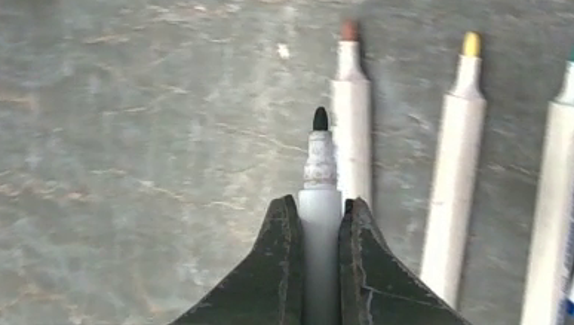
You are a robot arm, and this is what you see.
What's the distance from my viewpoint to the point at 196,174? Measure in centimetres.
25.0 cm.
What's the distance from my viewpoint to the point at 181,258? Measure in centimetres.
25.9 cm.
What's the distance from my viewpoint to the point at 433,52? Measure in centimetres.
21.1 cm.
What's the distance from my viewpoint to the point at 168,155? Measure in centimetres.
25.3 cm.
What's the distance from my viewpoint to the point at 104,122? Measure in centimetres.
26.0 cm.
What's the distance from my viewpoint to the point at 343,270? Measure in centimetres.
10.0 cm.
